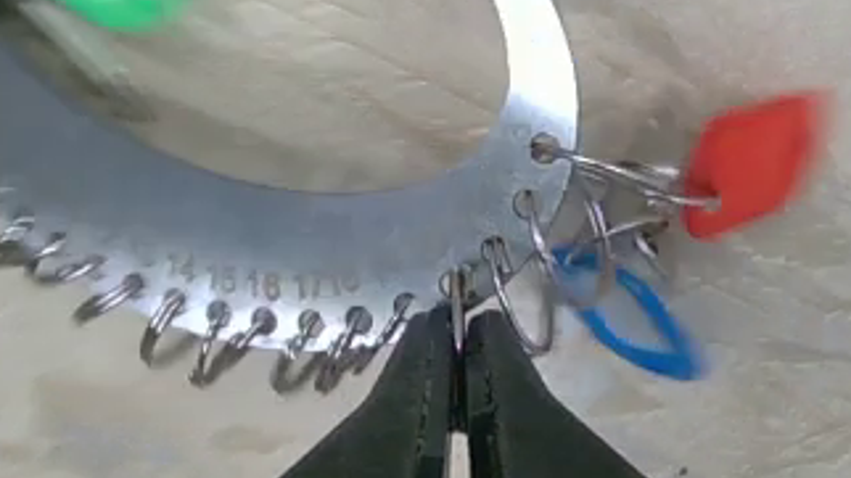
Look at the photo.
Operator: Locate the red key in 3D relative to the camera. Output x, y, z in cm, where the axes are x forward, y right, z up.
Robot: (18.7, 5.2, 1.3)
